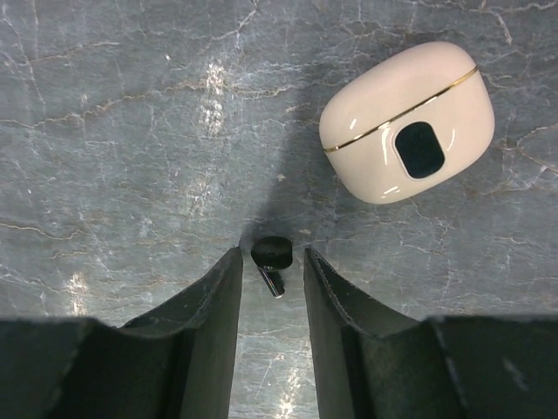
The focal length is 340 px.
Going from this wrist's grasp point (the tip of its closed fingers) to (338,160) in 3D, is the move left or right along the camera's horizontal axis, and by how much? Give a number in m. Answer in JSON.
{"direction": "right", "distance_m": 0.023}

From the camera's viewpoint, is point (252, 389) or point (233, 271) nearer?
point (233, 271)

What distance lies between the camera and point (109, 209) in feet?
0.506

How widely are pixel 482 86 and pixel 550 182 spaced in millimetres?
56

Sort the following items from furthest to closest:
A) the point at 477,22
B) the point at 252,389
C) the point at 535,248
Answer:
the point at 252,389, the point at 535,248, the point at 477,22

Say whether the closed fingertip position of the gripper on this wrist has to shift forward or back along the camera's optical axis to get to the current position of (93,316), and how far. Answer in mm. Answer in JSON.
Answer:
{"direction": "forward", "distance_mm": 30}

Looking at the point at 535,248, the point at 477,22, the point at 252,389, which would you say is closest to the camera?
the point at 477,22

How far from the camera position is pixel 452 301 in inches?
6.02

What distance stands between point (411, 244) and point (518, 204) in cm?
4.4

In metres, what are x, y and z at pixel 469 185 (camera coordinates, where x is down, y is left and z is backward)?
(-0.010, -0.076, -0.133)

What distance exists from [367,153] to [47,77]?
129mm

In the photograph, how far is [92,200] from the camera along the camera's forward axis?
15.4 centimetres

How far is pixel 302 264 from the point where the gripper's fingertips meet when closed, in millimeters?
14

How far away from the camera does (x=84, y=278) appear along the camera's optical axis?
0.171 meters

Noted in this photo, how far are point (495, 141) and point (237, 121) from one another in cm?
9.8

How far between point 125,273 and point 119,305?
0.069 feet

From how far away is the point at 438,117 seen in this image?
0.103m

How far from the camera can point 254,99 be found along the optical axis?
0.427 ft

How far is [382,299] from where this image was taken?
0.156 m

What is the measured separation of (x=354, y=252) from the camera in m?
0.149

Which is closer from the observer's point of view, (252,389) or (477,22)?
(477,22)

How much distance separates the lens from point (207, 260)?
159mm

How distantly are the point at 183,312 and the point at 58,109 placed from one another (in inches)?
4.39

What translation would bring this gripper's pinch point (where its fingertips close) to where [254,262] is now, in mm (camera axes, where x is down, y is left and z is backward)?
(3, 9, -7)

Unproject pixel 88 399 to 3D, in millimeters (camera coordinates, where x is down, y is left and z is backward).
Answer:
(19, 19, -34)

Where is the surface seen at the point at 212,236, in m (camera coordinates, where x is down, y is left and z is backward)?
(0.012, 0.029, -0.154)

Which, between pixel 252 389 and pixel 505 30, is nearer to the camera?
pixel 505 30
